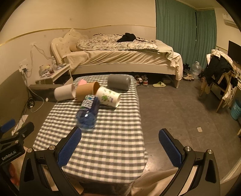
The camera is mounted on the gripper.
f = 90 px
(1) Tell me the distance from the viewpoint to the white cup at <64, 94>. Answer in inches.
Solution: 14.7
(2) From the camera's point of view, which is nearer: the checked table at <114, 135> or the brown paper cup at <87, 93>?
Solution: checked table
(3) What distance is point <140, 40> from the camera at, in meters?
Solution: 1.597
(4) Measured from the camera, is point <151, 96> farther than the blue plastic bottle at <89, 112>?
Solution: Yes
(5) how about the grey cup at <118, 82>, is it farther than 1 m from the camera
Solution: No
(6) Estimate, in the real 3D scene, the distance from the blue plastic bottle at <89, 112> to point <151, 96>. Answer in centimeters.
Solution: 114.1
